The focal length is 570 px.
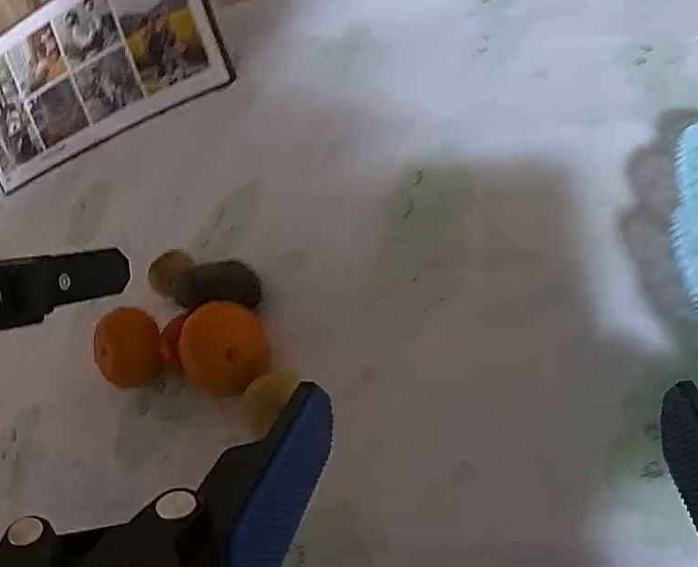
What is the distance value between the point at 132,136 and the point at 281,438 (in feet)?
1.41

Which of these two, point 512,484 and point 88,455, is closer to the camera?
point 512,484

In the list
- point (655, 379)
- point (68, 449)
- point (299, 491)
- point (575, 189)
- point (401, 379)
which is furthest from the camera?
point (68, 449)

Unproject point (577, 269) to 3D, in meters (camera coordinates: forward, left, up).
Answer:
(0.217, -0.093, 0.005)

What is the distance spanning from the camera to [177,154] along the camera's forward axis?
40.4cm

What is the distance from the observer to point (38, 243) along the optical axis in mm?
417

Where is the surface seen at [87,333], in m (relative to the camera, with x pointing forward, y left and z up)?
(0.317, 0.160, -0.031)

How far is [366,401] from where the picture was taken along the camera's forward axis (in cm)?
22.0

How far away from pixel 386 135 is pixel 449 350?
0.15 m

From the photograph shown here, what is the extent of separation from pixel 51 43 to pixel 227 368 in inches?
15.44

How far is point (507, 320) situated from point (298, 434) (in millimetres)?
134

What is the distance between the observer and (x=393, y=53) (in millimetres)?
378

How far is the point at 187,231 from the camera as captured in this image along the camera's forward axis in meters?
0.34

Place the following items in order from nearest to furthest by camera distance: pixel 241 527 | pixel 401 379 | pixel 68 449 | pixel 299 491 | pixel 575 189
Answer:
pixel 241 527 → pixel 299 491 → pixel 401 379 → pixel 575 189 → pixel 68 449

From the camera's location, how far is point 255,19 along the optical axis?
1.577 feet

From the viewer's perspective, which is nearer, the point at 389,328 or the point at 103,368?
the point at 389,328

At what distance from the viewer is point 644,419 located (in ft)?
0.56

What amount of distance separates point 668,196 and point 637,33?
14.9cm

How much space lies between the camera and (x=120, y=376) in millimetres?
256

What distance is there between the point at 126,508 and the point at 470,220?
210 mm

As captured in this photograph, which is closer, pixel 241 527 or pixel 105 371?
pixel 241 527

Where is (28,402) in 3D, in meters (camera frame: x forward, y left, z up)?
(0.304, 0.202, -0.074)

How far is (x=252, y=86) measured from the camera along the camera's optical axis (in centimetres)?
42.5
